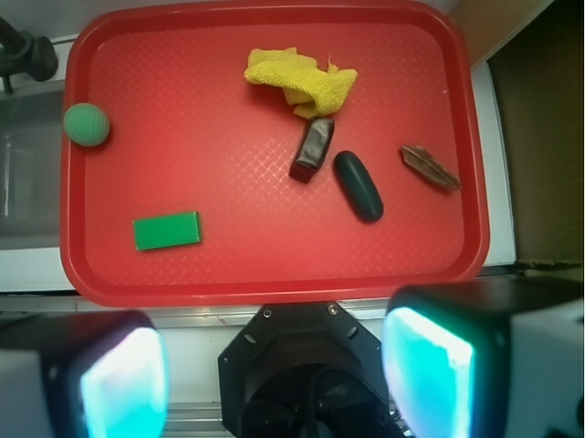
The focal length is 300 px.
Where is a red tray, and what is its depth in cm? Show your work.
Position in the image: (204, 140)
Opposite edges: (62, 158), (479, 145)
Span in pixels = √((479 − 62)² + (158 − 145)²) = 417 px
Real span ≈ 42.9 cm
Depth = focal length × real span / span in pixels = 300 × 42.9 / 417 = 30.9 cm
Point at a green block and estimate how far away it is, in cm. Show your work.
Position in the image: (161, 232)
Opposite edges: (134, 235), (199, 226)
Span in pixels = √((199 − 134)² + (235 − 226)²) = 66 px
Real span ≈ 6.7 cm
Depth = focal length × real span / span in pixels = 300 × 6.7 / 66 = 30.5 cm
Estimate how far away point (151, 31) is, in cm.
32.0
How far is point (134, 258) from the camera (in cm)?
30.2
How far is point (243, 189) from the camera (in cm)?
31.0
